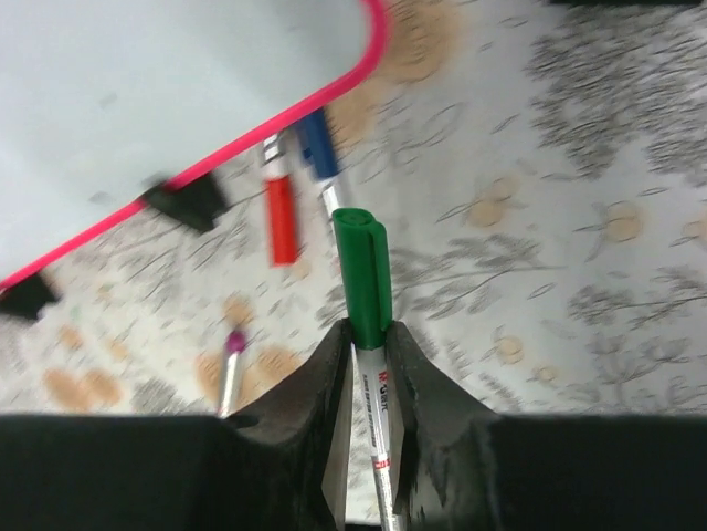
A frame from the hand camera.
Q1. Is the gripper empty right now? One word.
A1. No

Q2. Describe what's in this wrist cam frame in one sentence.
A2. A black two-fingered gripper holds a green-capped marker above a floral-patterned surface, with other markers and a pink-edged whiteboard nearby.

Q3. How much greater is the camera distance to the surface at <661, 289> than to the surface at <357, 297>? In inches, please.
A3. It's 1.5 in farther away.

Q4. Given 3.2 in, is the green marker at <361, 266> nearer the camera than that? Answer yes or no.
A4. No.

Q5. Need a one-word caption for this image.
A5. Markers

